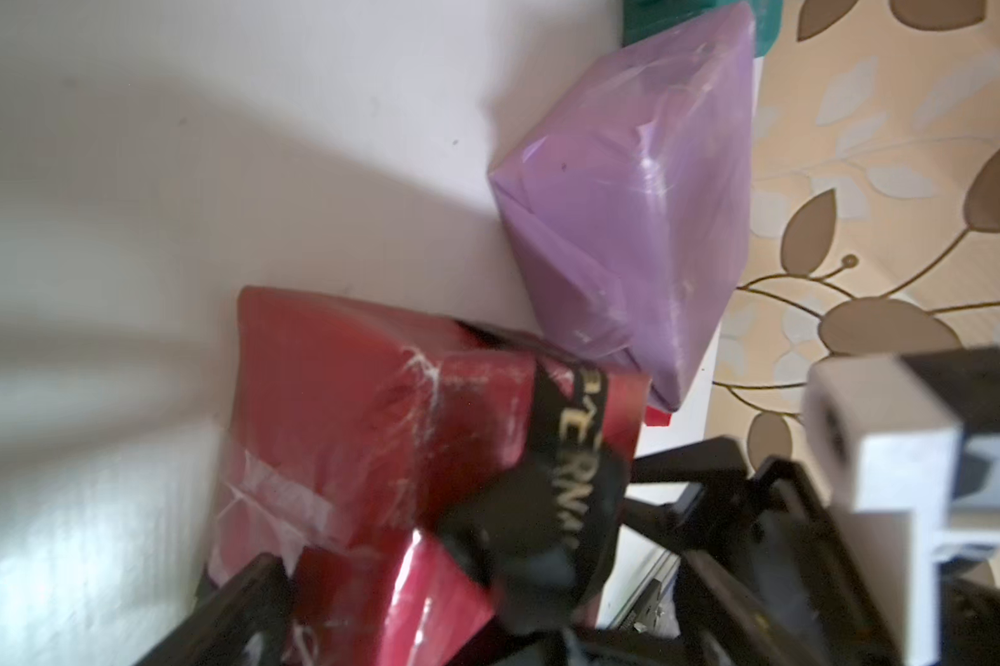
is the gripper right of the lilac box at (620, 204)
No
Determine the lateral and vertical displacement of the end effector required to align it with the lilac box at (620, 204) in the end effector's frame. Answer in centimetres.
The sideways and vertical offset from the gripper's axis to the lilac box at (620, 204) is 5.2 cm to the right and 5.7 cm up.
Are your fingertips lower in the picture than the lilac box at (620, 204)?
Yes.
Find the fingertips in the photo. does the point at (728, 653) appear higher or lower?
In the photo, the point at (728, 653) appears lower than the fingertips.
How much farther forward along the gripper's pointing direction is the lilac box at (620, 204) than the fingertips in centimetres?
The remaining forward travel before the fingers are even with the lilac box at (620, 204) is 10.2 cm.
